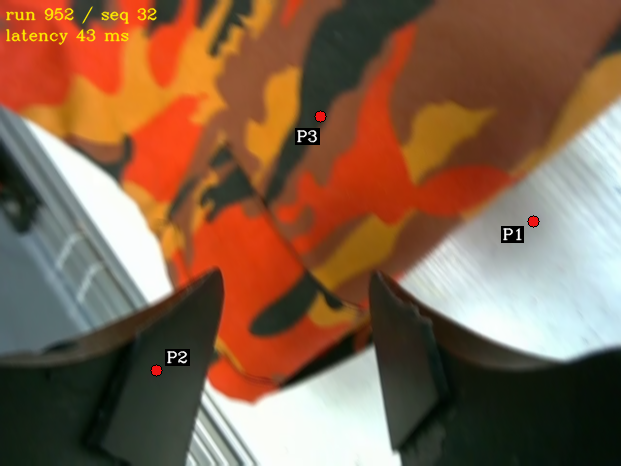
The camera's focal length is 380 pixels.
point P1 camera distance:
19.6 centimeters.
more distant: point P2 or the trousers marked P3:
The trousers marked P3.
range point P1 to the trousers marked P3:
12.2 centimeters.
